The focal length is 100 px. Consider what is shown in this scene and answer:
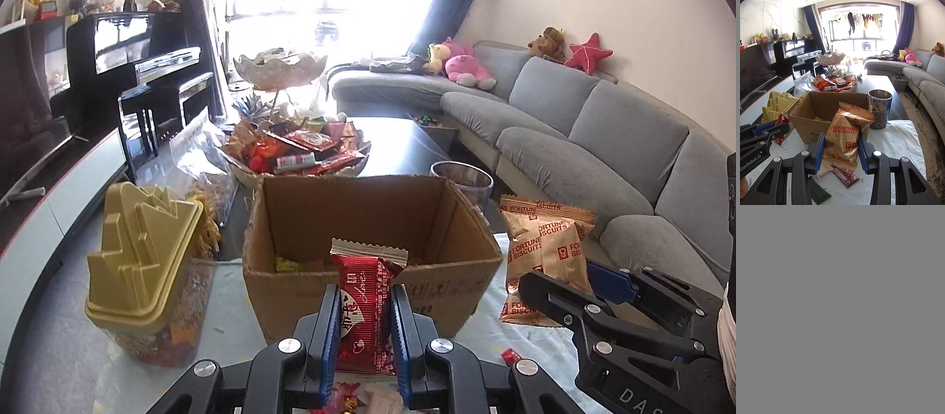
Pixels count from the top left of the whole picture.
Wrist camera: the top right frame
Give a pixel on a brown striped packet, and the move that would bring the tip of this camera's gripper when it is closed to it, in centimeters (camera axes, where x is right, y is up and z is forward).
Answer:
(846, 175), offset (1.4, -16.7, 9.8)

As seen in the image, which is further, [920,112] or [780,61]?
[780,61]

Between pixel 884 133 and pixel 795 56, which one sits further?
pixel 795 56

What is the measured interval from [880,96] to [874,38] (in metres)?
3.98

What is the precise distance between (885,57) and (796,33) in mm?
2294

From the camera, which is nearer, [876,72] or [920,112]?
[920,112]

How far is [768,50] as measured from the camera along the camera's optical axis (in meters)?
1.25

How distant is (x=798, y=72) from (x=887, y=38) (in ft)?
10.80

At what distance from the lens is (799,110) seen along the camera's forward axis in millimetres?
315

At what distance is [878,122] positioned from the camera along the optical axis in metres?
0.36

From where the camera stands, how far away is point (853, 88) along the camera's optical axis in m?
0.50

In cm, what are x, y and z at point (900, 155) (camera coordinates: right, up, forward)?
(20.3, -17.9, 25.9)

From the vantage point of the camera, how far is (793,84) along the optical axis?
161.6 centimetres

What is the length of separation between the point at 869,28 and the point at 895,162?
12.010 ft

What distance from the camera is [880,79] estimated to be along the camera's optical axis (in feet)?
2.88

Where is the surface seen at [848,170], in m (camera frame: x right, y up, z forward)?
(0.007, -0.072, 0.085)

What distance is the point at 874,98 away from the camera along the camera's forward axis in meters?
0.32

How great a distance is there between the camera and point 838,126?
103 mm
